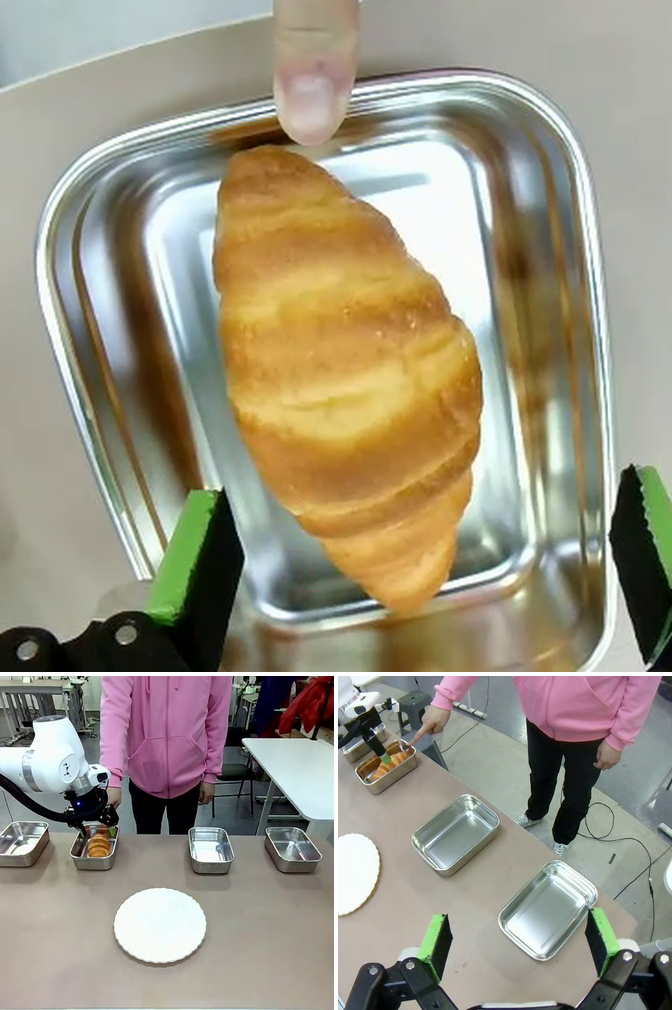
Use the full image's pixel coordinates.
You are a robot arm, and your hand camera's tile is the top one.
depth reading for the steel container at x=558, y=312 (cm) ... 16.7
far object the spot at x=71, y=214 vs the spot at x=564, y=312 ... spot at x=564, y=312
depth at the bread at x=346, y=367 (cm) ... 15.9
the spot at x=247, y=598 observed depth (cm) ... 22.2
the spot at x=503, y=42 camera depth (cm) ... 17.9
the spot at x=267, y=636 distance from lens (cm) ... 21.9
